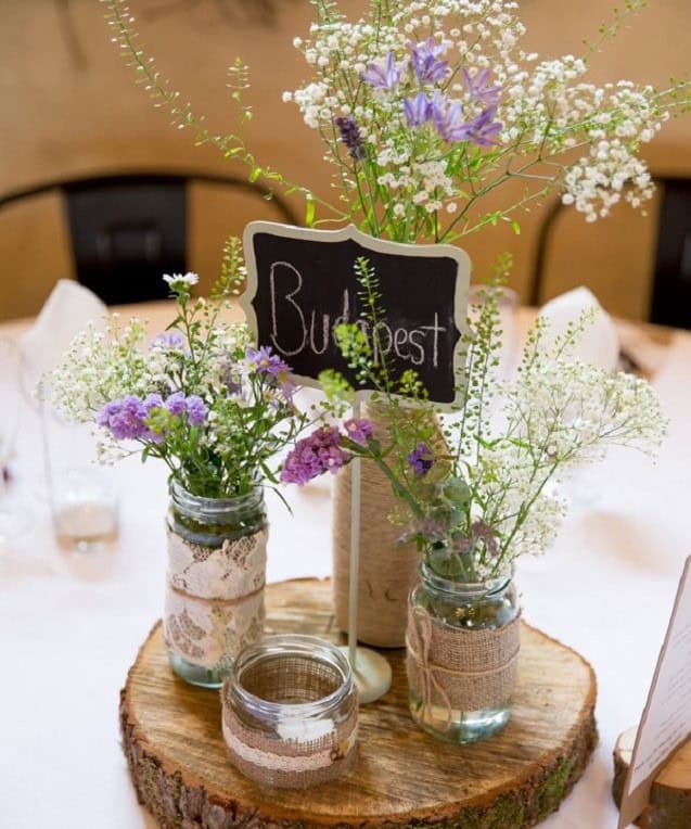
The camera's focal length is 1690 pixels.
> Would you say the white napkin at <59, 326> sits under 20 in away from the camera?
no
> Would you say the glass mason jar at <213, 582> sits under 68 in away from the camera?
yes
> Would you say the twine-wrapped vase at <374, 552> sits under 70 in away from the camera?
yes
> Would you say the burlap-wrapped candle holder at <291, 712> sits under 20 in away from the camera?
no
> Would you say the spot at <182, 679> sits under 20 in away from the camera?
no
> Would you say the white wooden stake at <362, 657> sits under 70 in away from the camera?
yes
